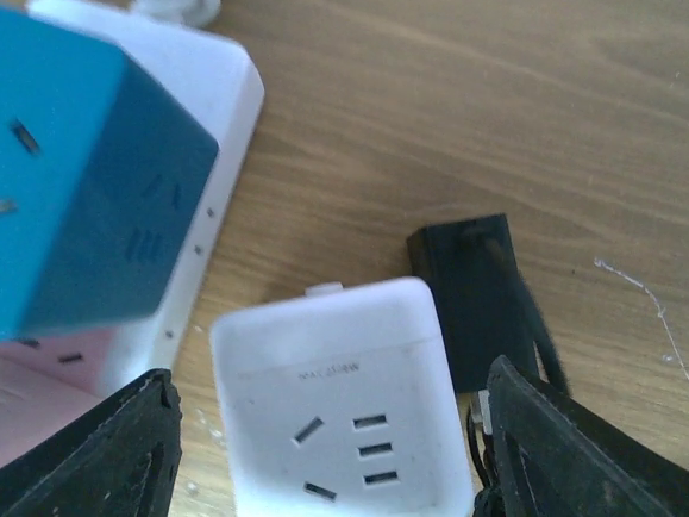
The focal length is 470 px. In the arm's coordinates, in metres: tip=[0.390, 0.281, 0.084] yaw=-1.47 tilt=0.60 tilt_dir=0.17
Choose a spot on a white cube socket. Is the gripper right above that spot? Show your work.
White cube socket: at (337, 404)
Where the gripper would land: (337, 383)
Error right in the picture ≈ -0.001 m
Error up in the picture ≈ -0.005 m
Picture right, in the arm's axes = (cos(yaw), sin(yaw)) = (cos(-1.47), sin(-1.47)) = (0.101, -0.995)
Picture up, in the arm's axes = (-sin(yaw), cos(yaw)) = (0.995, 0.101)
Move = error right × picture right + error up × picture up = -0.001 × (0.101, -0.995) + (-0.005) × (0.995, 0.101) = (-0.005, 0.000) m
Goal = tip + move = (0.390, 0.281) + (-0.005, 0.000) = (0.385, 0.281) m
Length of the move = √((-0.005)² + 0.000²) = 0.005 m
Lined up (within 0.02 m)? 0.005 < 0.02, so yes
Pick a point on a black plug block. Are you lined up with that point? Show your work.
Black plug block: at (471, 291)
Where the gripper would land: (337, 383)
Error right in the picture ≈ 0.036 m
Error up in the picture ≈ 0.020 m
Picture right, in the arm's axes = (cos(yaw), sin(yaw)) = (cos(-1.47), sin(-1.47)) = (0.101, -0.995)
Picture up, in the arm's axes = (-sin(yaw), cos(yaw)) = (0.995, 0.101)
Move = error right × picture right + error up × picture up = 0.036 × (0.101, -0.995) + 0.020 × (0.995, 0.101) = (0.024, -0.034) m
Goal = tip + move = (0.390, 0.281) + (0.024, -0.034) = (0.414, 0.247) m
Length of the move = √(0.024² + (-0.034)²) = 0.042 m
Lined up (within 0.02 m)? 0.042 ≥ 0.02, so no
